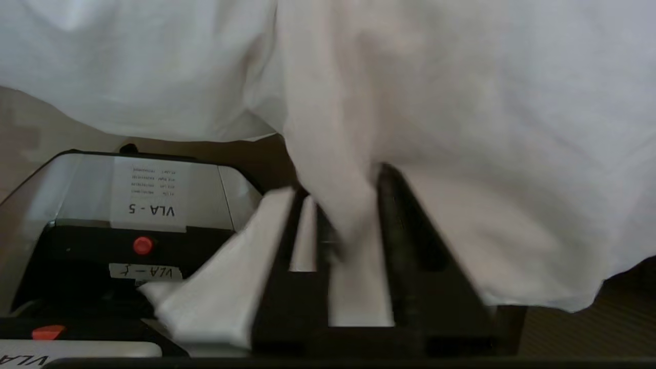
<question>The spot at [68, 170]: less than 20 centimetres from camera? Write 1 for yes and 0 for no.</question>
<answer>0</answer>
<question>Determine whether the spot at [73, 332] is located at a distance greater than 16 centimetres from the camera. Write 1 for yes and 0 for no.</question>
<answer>1</answer>
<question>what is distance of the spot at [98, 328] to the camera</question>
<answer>Roughly 30.0 centimetres</answer>
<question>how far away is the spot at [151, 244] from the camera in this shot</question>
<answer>Roughly 46.7 centimetres</answer>
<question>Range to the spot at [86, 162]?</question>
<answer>Roughly 46.5 centimetres</answer>
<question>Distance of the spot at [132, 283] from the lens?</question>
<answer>Roughly 48.0 centimetres</answer>
